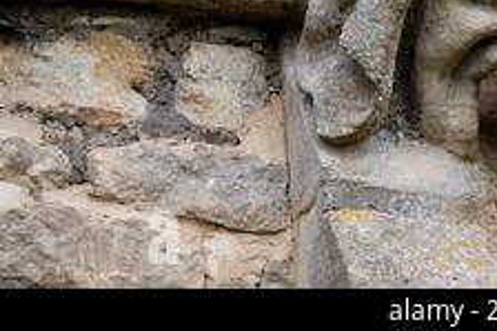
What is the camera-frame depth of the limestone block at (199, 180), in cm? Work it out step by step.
Opposite edges: (87, 154), (286, 202)
Actual size across the line of sight: about 27.1 cm
Size in the image = sqrt((286 - 87)^2 + (202 - 154)^2) = 205 px
Focal length: about 3920 px
Depth = focal length * actual size / size in the image = 3920 * 27.1 / 205 = 518.2 cm
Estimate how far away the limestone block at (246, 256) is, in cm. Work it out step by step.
Opposite edges: (204, 260), (290, 261)
Actual size across the line of sight: about 11.3 cm
Size in the image = sqrt((290 - 204)^2 + (261 - 260)^2) = 86 px
Depth = focal length * actual size / size in the image = 3920 * 11.3 / 86 = 515.1 cm
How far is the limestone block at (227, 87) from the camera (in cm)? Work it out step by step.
Opposite edges: (174, 90), (269, 90)
Actual size across the line of sight: about 13.0 cm
Size in the image = 269 - 174 = 95 px
Depth = focal length * actual size / size in the image = 3920 * 13.0 / 95 = 536.4 cm
